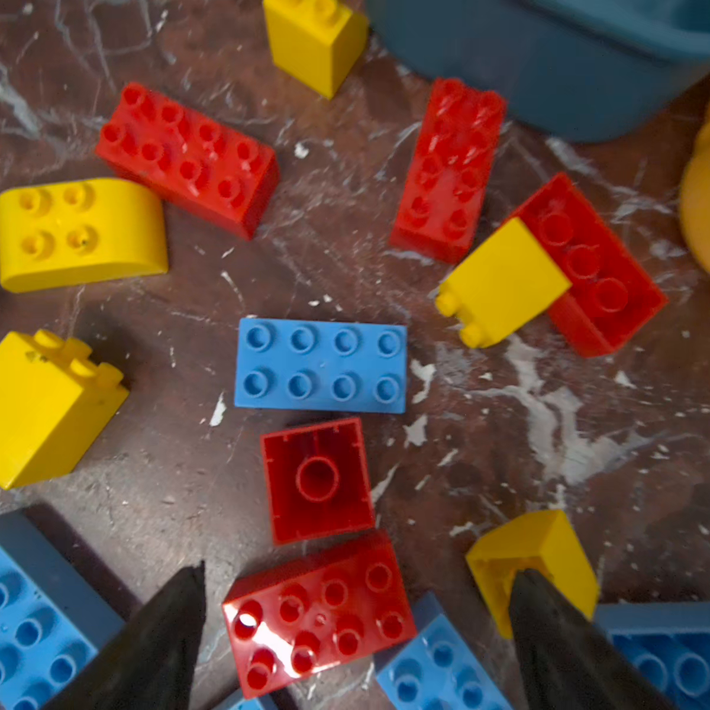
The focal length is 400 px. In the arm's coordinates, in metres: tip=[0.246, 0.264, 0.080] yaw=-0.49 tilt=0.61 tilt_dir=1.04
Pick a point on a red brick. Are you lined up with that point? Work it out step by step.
Red brick: at (319, 611)
Where the gripper would land, going straight down: (345, 546)
Offset right in the picture ≈ -0.009 m
Offset up in the picture ≈ -0.028 m
Picture right, in the arm's axes = (cos(yaw), sin(yaw)) = (cos(-0.49), sin(-0.49)) = (0.882, -0.471)
Picture up, in the arm's axes = (-sin(yaw), cos(yaw)) = (0.471, 0.882)
Move = offset right × picture right + offset up × picture up = -0.009 × (0.882, -0.471) + (-0.028) × (0.471, 0.882) = (-0.021, -0.020) m
New position = tip + move = (0.246, 0.264) + (-0.021, -0.020) = (0.225, 0.244) m
Distance to move = √((-0.021)² + (-0.020)²) = 0.029 m
Lined up (within 0.02 m)? 0.029 ≥ 0.02, so no
